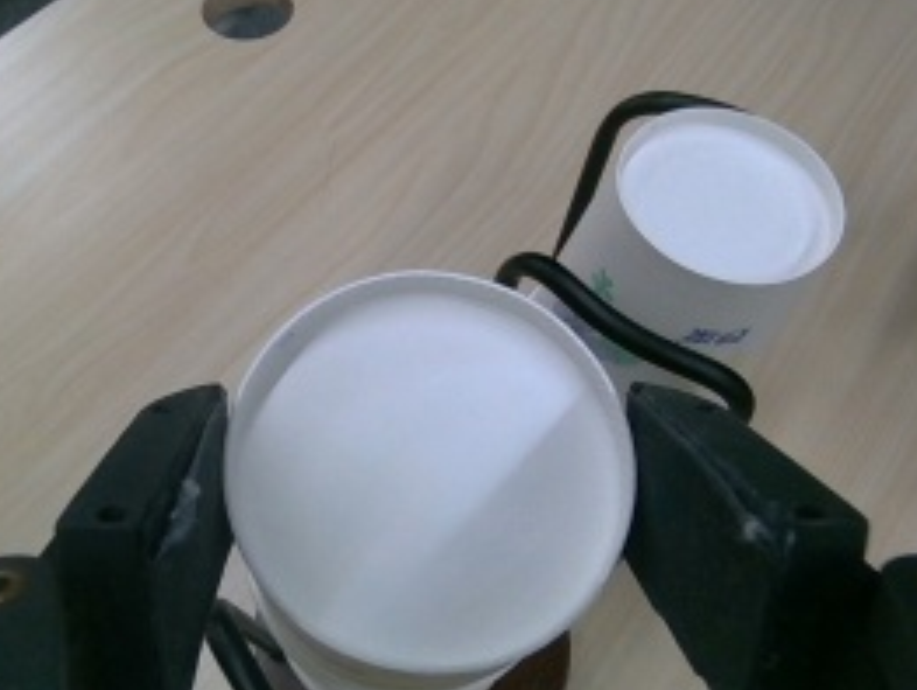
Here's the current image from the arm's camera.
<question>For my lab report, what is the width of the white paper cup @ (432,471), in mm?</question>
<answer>That'd be about 51 mm.</answer>
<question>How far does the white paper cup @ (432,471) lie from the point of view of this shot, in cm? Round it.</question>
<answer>Estimated at 9 cm.</answer>
